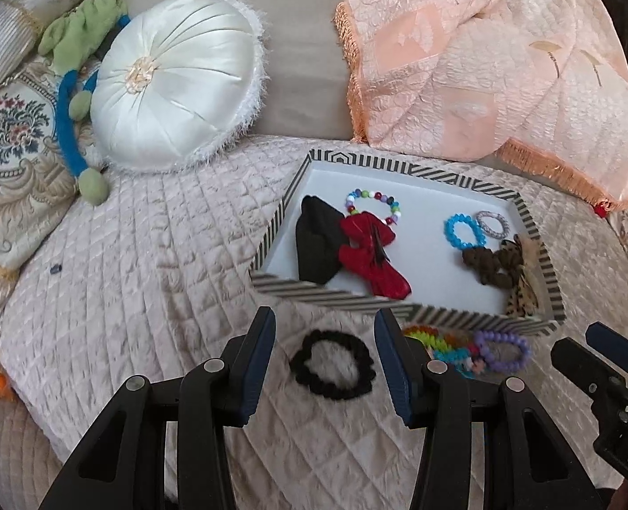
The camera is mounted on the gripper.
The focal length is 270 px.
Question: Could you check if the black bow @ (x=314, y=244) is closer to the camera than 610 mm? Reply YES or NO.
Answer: YES.

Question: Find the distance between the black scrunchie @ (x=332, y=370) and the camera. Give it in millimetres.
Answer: 211 mm.

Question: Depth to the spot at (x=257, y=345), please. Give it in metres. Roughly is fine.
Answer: 0.09 m.

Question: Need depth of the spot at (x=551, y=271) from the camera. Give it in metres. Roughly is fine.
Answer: 0.23 m.

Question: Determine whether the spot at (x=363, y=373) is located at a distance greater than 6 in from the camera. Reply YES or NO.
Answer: YES.

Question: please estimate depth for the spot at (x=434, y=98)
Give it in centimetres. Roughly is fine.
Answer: 39 cm.

